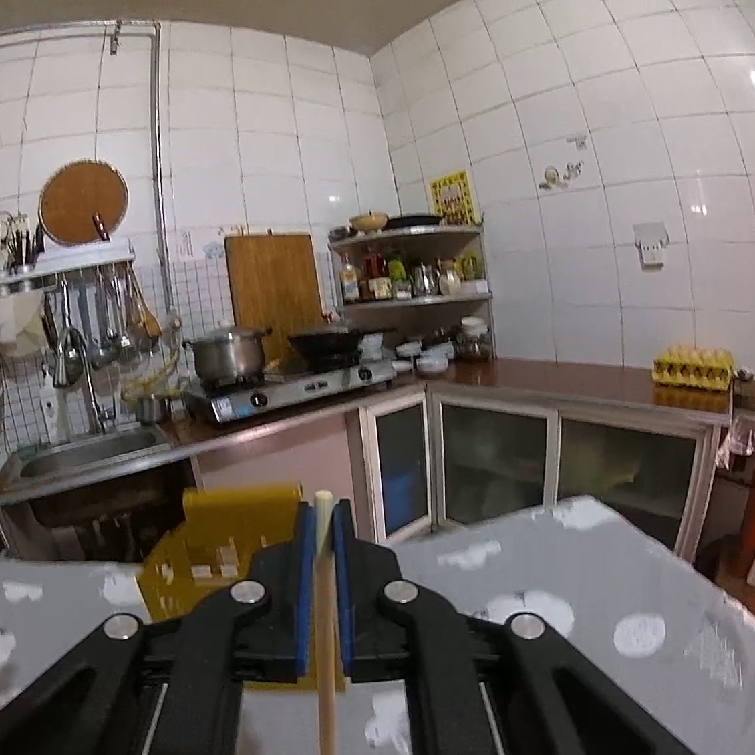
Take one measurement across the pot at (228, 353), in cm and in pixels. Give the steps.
True size ≈ 17.6 cm
Edge pixels: (225, 327), (233, 380)
Size in pixels = √((233 - 225)² + (380 - 327)²) = 54 px
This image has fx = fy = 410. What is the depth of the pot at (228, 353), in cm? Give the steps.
Distance = focal length · true size / size in pixels = 410 · 17.6 / 54 = 133.6 cm
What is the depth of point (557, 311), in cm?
155.2
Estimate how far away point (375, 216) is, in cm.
172.4
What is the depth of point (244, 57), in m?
1.535
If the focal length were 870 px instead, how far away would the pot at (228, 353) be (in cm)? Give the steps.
Distance = focal length · true size / size in pixels = 870 · 17.6 / 54 = 283.6 cm
